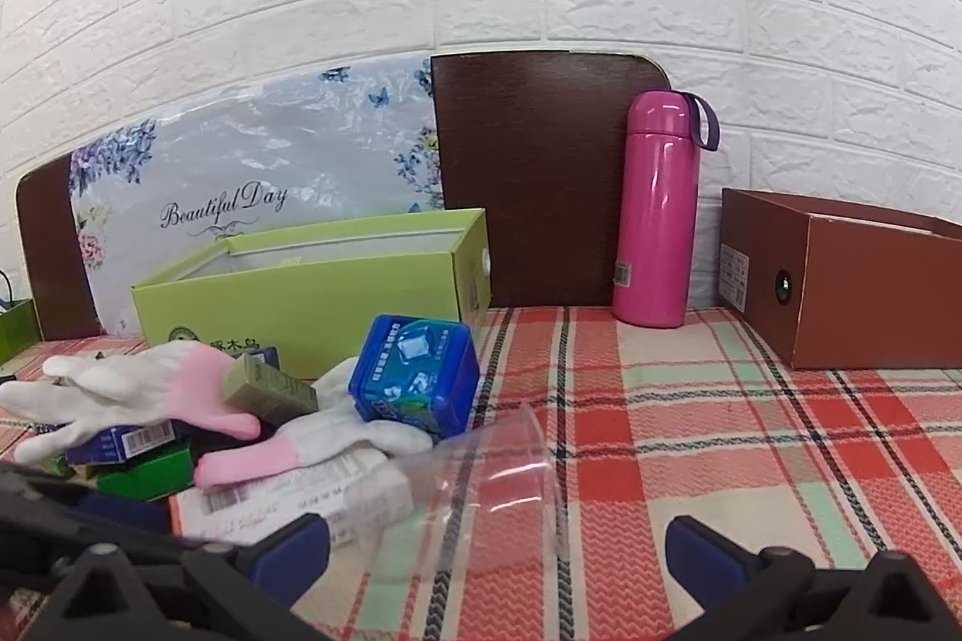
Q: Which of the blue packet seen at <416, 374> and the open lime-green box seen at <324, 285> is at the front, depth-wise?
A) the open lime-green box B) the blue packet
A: B)
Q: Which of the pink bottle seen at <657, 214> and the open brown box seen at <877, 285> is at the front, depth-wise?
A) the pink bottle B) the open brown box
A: B)
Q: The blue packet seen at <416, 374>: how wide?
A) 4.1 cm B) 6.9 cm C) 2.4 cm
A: B)
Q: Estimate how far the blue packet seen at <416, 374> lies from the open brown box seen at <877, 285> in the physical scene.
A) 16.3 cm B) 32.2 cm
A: B)
